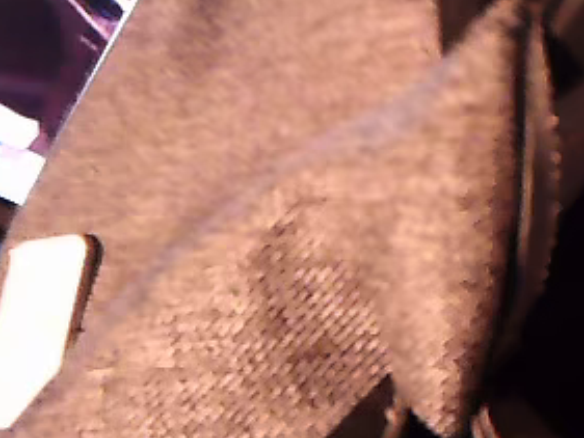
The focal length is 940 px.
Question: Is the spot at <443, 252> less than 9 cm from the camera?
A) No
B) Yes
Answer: A

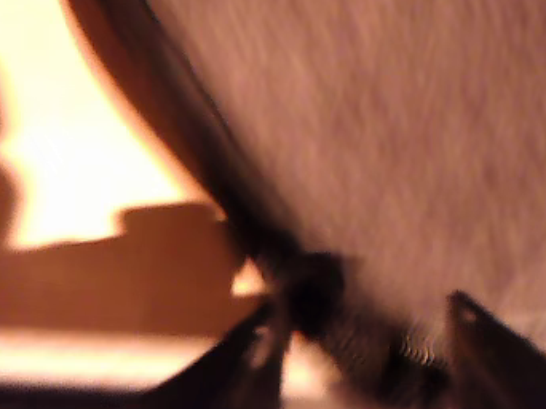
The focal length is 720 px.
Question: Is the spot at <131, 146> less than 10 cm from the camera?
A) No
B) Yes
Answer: A

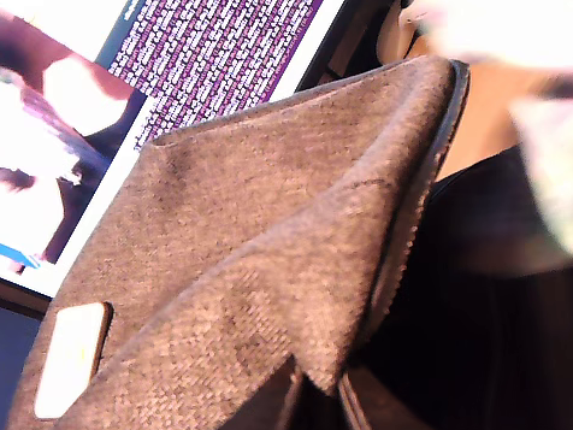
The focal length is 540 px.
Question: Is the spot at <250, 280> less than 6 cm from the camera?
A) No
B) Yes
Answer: A

